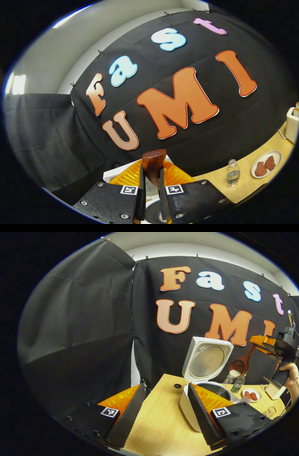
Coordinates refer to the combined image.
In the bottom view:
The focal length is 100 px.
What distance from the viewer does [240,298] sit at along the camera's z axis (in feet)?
1.499

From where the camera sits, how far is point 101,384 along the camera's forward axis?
634 mm

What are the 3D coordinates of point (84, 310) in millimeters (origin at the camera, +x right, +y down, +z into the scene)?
(-374, -210, 440)

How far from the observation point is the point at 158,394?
1.823ft

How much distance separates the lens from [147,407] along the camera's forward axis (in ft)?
1.400

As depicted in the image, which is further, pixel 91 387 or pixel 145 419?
pixel 91 387

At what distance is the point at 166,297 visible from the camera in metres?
0.753

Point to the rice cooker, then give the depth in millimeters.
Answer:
[188, 409], 311 millimeters

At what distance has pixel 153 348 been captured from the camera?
1.002 m

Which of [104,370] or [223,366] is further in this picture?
[104,370]

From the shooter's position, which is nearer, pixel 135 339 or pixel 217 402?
pixel 217 402

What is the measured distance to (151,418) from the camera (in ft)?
1.132

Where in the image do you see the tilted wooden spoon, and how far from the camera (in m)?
[241, 362], 0.234 m

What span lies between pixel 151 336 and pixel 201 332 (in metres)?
0.478

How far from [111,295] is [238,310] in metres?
0.964

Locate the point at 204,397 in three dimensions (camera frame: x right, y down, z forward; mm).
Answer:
(62, 73, 89)

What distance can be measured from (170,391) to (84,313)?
0.760 meters

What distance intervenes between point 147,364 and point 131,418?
100.0cm

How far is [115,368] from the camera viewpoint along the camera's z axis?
2.570 feet
